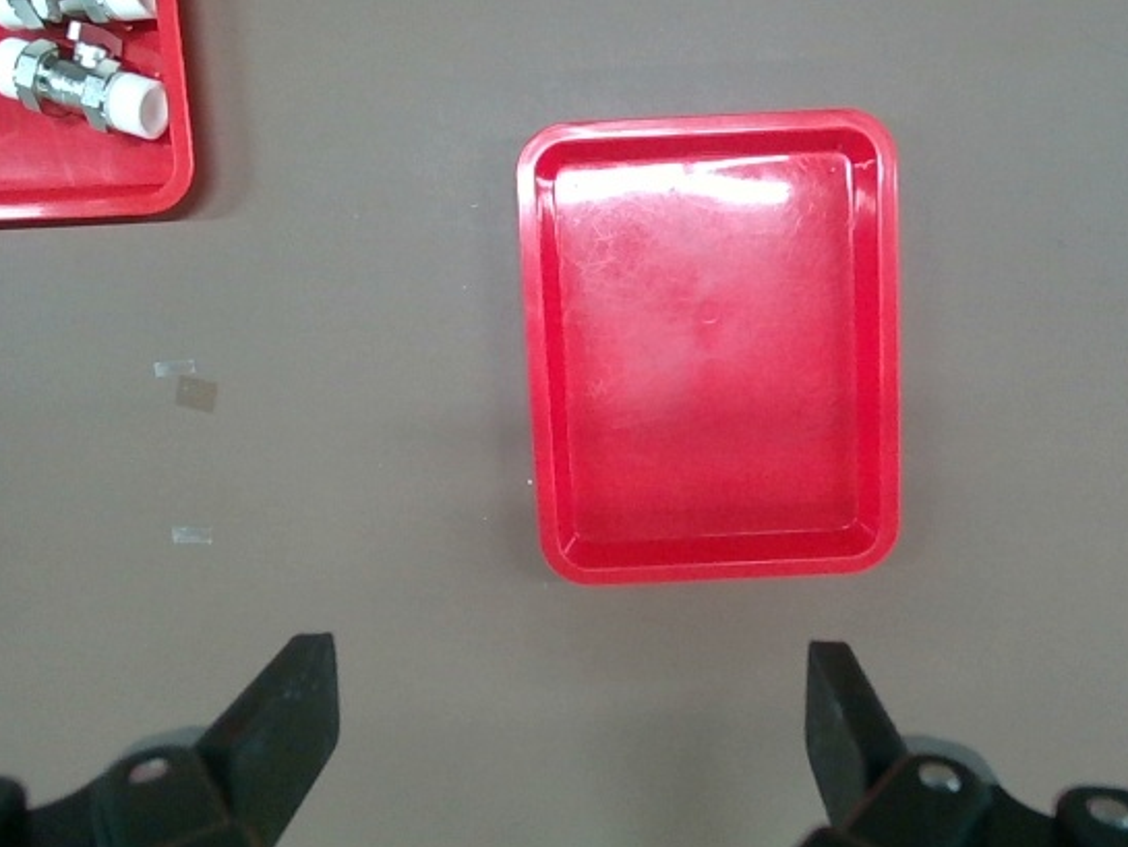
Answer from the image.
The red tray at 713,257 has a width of 26 centimetres.
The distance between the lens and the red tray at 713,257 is 59 centimetres.
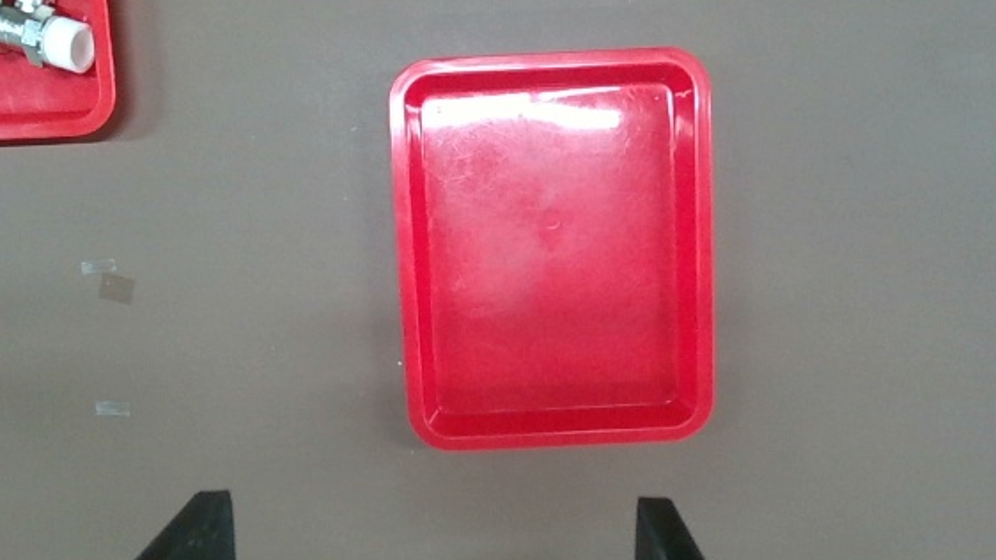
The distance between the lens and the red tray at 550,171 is 60 centimetres.
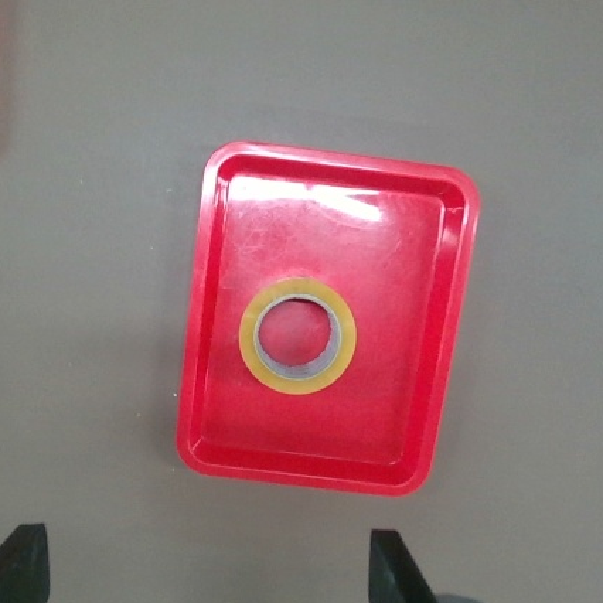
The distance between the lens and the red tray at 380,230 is 55 centimetres.
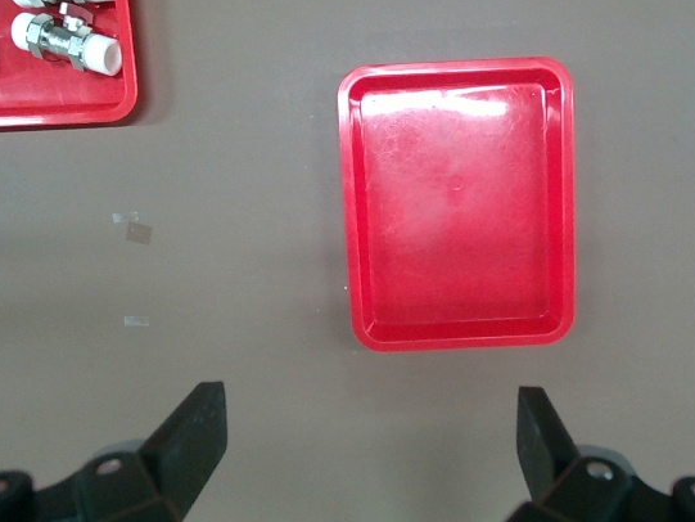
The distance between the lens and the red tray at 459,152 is 59 centimetres.
